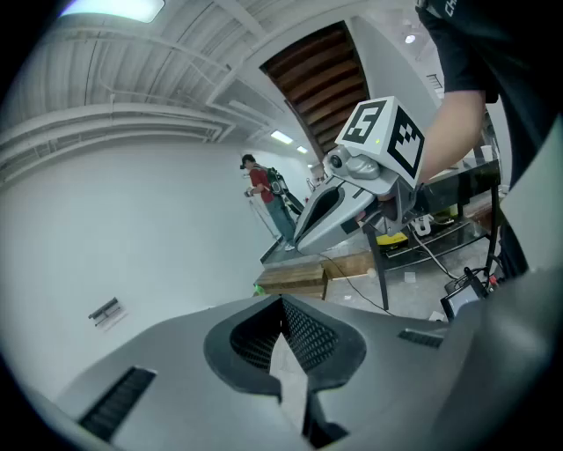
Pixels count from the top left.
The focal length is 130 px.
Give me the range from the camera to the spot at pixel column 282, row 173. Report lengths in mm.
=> 3876
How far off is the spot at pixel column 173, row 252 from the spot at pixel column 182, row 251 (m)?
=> 0.094
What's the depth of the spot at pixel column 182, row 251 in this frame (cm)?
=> 120.0
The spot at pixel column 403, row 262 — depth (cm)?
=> 73.9
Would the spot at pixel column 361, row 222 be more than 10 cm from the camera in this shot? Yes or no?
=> Yes
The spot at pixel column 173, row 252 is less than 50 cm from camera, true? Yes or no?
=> No
